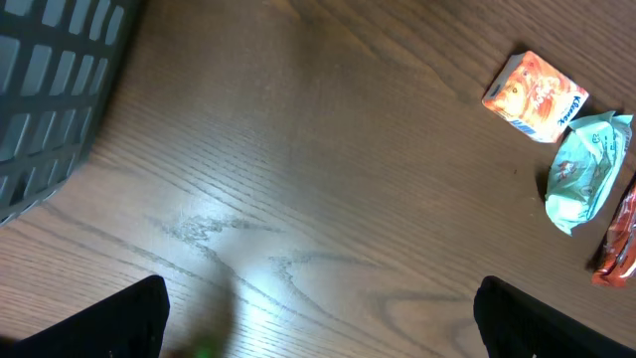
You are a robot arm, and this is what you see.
(1) Can you tell how far the teal packet at pixel (590, 155) is from the camera (centimeters)?
Solution: 30.5
(2) Can you tell how far the orange box at pixel (535, 97) is from the camera (centimeters)?
Solution: 27.9
(3) I'm curious how wide the orange box at pixel (535, 97) is. Measure in centimeters.
Solution: 7.4
(4) In the real world, how long is the teal packet at pixel (590, 155) (centimeters)?
Solution: 12.2
